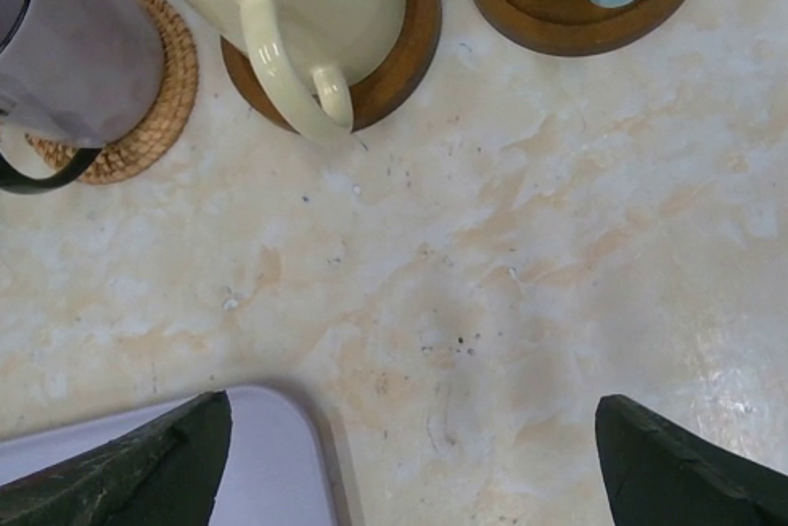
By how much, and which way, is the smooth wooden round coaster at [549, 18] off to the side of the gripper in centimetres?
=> right: 5.7 cm
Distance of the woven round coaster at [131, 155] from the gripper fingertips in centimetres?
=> 25.1 cm
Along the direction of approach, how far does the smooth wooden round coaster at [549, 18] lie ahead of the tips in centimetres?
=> 19.8 cm
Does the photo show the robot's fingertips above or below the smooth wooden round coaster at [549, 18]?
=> below
